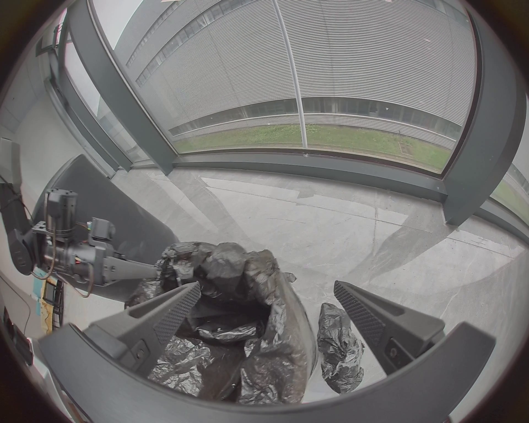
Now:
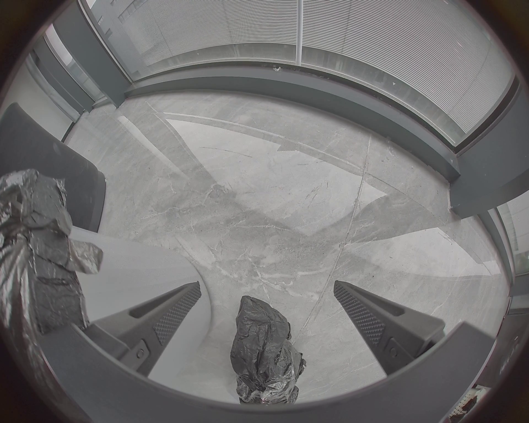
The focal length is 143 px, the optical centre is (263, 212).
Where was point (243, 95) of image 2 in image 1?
[286, 177]
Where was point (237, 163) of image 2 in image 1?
[297, 228]
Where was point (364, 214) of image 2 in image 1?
[380, 246]
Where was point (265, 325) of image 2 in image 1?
[337, 317]
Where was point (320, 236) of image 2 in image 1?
[356, 265]
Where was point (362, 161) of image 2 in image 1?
[373, 213]
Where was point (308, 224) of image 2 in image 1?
[348, 259]
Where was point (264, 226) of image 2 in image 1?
[323, 264]
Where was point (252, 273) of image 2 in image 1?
[320, 294]
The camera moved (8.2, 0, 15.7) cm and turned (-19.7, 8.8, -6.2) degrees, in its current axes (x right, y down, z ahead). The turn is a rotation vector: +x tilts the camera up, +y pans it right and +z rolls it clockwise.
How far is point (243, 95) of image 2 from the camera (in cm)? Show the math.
In image 1: (286, 177)
Lens distortion: too large to triangulate
Depth ≈ 30.0 cm
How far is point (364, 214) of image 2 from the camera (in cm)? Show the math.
In image 1: (380, 246)
Lens distortion: too large to triangulate
Depth ≈ 20.1 cm
